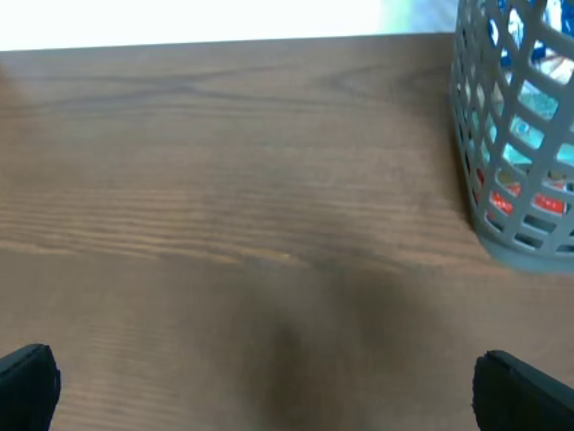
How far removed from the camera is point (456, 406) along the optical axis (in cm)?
29.5

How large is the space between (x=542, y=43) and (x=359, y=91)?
0.995ft

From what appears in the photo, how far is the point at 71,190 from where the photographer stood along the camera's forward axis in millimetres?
448

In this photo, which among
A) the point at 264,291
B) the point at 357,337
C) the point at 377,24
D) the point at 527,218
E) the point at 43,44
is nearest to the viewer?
the point at 527,218

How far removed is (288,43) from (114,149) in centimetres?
26.8

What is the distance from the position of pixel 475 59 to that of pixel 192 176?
0.28m

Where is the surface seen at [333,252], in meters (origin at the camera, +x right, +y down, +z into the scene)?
(0.039, 0.032, 0.376)

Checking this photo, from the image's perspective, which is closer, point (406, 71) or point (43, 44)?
point (406, 71)

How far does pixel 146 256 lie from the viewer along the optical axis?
0.39m

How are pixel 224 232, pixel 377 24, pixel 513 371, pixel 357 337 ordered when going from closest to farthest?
pixel 513 371, pixel 357 337, pixel 224 232, pixel 377 24

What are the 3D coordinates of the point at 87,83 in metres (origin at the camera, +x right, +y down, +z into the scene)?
(-0.267, -0.176, 0.567)

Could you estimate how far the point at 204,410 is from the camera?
0.999 feet

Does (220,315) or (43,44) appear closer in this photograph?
(220,315)

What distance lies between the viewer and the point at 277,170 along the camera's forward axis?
44.0 centimetres

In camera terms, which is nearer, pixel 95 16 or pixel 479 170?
pixel 479 170

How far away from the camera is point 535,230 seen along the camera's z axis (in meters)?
0.30

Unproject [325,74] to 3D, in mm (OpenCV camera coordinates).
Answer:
(46, -171, 531)

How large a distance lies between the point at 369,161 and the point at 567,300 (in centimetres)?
20.3

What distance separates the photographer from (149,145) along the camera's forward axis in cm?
48.0

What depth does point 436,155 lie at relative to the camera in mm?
434

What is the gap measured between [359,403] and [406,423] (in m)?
0.03

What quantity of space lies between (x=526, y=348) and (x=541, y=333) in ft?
0.06

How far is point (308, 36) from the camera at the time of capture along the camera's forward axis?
0.59 m
